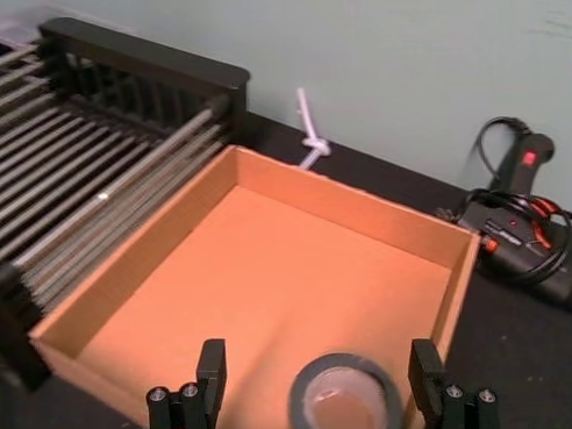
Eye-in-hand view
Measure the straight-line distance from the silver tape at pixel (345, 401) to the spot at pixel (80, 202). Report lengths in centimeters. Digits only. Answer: 24.9
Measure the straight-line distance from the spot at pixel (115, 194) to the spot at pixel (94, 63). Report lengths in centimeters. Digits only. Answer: 19.1
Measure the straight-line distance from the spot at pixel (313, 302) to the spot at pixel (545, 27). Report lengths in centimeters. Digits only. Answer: 24.7
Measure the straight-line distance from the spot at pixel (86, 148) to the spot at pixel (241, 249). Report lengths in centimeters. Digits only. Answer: 18.3
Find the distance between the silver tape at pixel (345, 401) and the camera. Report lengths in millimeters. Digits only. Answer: 259
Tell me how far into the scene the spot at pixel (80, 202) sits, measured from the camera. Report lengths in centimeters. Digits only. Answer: 36.3
